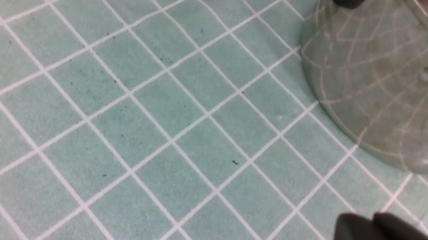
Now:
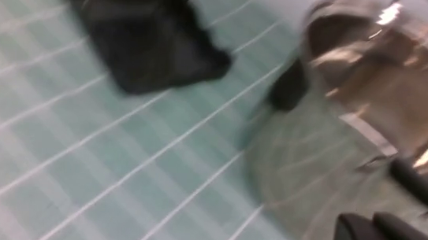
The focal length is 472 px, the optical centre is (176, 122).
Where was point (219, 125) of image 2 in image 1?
[275, 19]
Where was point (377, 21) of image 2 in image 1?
out of view
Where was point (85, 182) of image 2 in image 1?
[134, 67]
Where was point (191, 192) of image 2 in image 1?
[241, 85]
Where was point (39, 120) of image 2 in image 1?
[87, 0]
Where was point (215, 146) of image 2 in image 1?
[269, 41]
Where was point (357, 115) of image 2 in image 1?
[426, 17]
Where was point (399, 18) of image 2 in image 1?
out of view
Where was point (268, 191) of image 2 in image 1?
[323, 90]
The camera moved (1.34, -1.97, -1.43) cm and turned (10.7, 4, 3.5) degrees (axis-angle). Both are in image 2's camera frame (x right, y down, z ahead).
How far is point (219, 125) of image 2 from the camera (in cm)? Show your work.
Same point in image 1: (275, 19)
Lens distortion: small
With the camera's turn undone = (275, 19) rotated by (-10.7, -4, -3.5) degrees = (235, 105)
Shift in y = 105 − 125 = -20 px
Pixels from centre = 105 − 122 = -17 px
Depth = (focal length × move down − pixels from centre × move ahead) / shift = (472 × (-1.97) − (-17) × (-1.43)) / (-20) = (-929.84 − 24.31) / (-20) = -954.15 / (-20) = 47.7 cm
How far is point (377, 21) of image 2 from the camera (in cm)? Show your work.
Same point in image 1: out of view, so can't triangulate
Depth ≈ 47.9 cm
